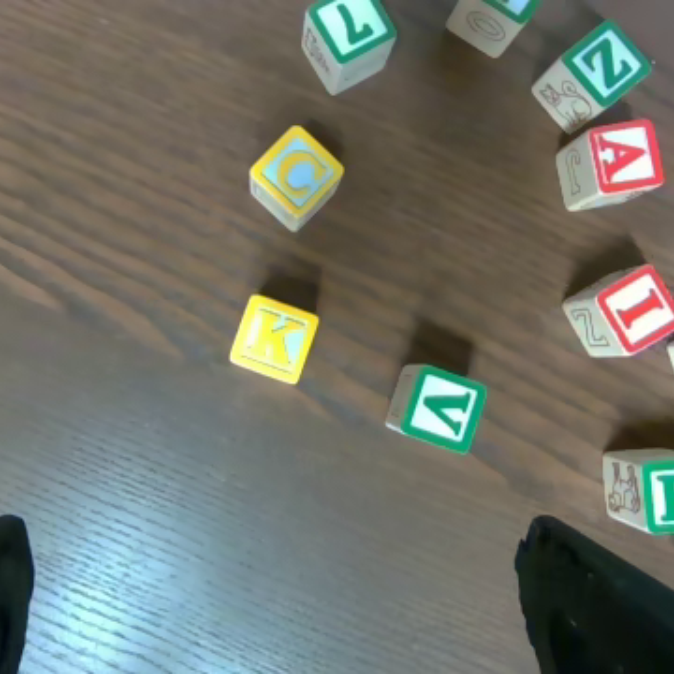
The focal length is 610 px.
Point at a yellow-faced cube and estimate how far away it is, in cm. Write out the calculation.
Position in the image: (276, 334)
Edge pixels: (261, 374), (286, 305)
Size in pixels = sqrt((286 - 261)**2 + (374 - 305)**2) = 73 px
Real size ~ 3.0 cm
Depth = focal length * real size / size in pixels = 610 * 3.0 / 73 = 25.1 cm
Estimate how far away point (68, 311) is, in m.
0.280
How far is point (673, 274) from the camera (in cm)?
28.6
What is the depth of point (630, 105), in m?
0.290
